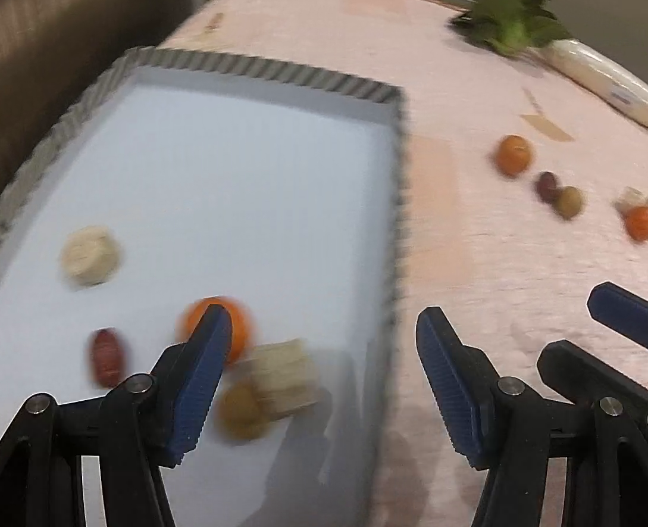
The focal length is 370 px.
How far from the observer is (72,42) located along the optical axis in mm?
310

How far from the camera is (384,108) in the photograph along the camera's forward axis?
25.6 cm

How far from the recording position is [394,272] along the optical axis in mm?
172

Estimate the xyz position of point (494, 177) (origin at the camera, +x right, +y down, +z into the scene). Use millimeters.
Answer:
(137, -67, 266)

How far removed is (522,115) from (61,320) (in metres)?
0.440

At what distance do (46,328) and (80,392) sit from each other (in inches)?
1.65

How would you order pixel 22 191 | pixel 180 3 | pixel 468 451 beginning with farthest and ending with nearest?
pixel 180 3, pixel 22 191, pixel 468 451

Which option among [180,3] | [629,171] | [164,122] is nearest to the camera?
[164,122]

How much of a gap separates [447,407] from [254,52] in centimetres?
34.7

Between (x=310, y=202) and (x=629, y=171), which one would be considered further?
(x=629, y=171)

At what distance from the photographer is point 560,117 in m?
0.353

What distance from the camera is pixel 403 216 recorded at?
0.183m

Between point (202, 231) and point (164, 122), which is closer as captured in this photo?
point (202, 231)

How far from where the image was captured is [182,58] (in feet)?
0.787

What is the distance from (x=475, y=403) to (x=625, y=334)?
103mm

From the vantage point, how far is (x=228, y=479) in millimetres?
139

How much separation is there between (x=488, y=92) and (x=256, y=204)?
29.9 cm

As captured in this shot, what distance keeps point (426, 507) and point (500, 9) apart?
1.708 ft

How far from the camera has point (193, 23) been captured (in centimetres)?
33.9

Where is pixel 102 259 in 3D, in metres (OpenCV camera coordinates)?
(-0.115, 0.000, 0.166)

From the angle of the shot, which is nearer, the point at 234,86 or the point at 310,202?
the point at 310,202

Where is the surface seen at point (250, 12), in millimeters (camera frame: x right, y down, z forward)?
(-92, -304, 366)

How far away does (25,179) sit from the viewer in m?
0.163
